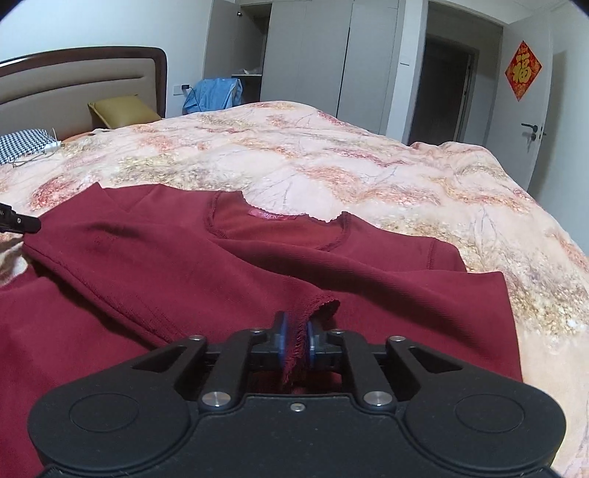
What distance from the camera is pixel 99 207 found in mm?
270

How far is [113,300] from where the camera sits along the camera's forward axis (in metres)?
0.16

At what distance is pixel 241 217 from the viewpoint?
0.30 metres

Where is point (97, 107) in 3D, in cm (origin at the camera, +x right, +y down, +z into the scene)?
(-116.5, -84.4, 109.5)

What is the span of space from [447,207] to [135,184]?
1.703 feet

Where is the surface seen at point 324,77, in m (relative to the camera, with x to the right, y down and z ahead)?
(0.241, -1.674, 2.225)

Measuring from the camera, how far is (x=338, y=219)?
32.2 centimetres

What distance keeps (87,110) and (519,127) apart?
297.7 cm

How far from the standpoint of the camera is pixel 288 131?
946mm

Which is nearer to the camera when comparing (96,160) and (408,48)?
(96,160)

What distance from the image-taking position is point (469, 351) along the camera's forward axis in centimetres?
15.4

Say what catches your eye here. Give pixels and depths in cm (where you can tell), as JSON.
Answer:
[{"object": "olive cushion", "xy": [121, 110], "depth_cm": 119.8}, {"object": "dark red long-sleeved shirt", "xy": [368, 264]}, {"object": "headboard", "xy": [73, 81]}, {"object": "sleeve", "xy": [184, 272], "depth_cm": 19.6}]

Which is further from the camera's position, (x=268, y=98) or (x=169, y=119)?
(x=268, y=98)

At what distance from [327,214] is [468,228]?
22.2cm

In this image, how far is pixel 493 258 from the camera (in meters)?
0.29

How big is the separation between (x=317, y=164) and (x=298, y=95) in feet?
7.46

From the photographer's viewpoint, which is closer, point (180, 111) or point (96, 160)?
point (96, 160)

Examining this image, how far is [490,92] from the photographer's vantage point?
7.956 feet
